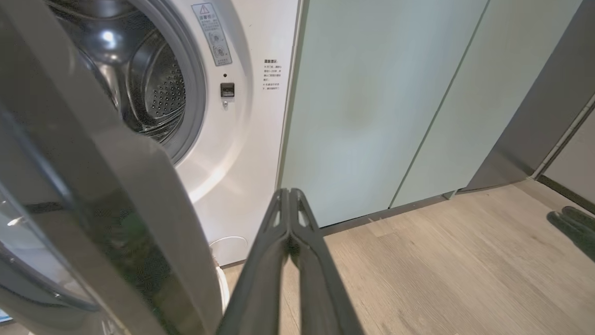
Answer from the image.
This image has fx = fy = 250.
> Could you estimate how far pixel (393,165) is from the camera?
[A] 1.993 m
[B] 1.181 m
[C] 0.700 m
C
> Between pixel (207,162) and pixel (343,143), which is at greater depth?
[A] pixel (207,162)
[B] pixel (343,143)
B
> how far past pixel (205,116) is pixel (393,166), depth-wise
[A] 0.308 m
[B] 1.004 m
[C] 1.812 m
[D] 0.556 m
A
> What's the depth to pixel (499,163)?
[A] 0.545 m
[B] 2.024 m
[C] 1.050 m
C
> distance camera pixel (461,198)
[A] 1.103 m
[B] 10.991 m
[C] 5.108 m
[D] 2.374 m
A
